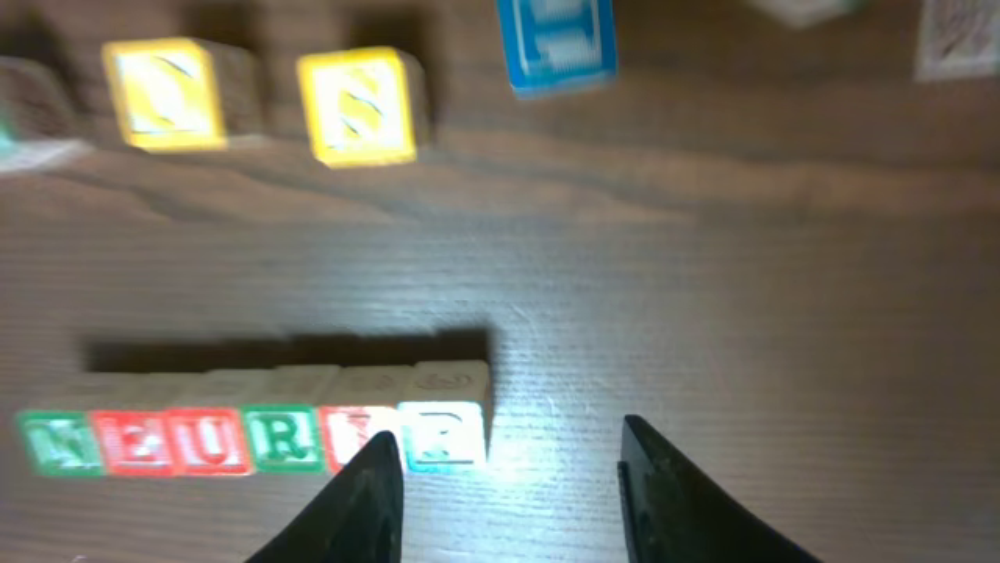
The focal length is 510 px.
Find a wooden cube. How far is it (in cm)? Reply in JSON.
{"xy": [446, 407], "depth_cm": 17.8}
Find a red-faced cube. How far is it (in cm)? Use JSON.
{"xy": [363, 396], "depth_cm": 18.7}
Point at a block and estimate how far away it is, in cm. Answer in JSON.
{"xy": [363, 83], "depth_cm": 14.6}
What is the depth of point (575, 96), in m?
0.171
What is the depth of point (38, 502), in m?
0.247
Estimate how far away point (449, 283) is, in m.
0.195
